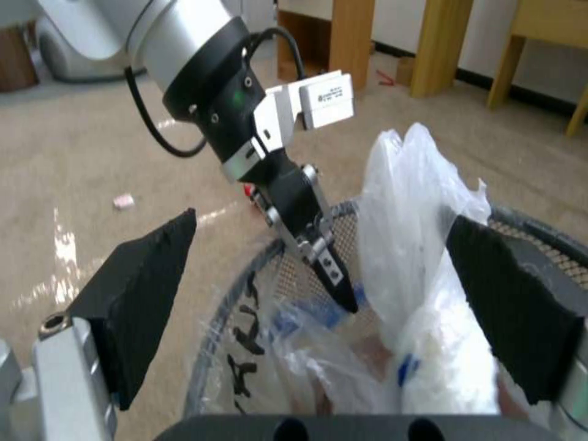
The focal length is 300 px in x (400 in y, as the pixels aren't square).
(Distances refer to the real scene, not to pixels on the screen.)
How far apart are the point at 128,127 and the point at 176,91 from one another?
4.185 ft

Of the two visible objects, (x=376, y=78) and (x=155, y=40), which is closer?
(x=155, y=40)

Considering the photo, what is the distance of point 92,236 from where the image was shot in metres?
0.782

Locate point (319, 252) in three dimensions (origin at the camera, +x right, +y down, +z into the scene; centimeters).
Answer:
(1.9, 1.8, 23.0)

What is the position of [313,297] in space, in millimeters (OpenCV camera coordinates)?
(16, 49, 255)

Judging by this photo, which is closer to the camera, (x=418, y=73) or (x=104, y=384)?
(x=104, y=384)

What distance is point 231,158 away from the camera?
20.5 centimetres

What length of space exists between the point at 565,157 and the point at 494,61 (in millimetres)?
697

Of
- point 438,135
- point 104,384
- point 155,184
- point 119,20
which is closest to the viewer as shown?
point 104,384

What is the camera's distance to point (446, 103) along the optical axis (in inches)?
60.96

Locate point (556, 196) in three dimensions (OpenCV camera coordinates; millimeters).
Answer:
(853, -61, 966)

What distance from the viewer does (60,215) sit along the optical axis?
84.7cm

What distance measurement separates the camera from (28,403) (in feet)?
0.212

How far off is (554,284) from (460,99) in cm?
179.5

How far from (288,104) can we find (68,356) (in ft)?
0.569

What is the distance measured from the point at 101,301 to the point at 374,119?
141.7 cm

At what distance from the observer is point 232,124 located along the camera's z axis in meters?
0.198

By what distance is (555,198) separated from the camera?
960 millimetres

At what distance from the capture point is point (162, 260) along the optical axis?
96 millimetres

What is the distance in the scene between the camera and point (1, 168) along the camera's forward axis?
1022mm

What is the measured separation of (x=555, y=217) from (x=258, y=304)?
41.56 inches

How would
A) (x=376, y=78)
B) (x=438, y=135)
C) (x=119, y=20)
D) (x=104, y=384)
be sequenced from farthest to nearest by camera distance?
(x=376, y=78)
(x=438, y=135)
(x=119, y=20)
(x=104, y=384)
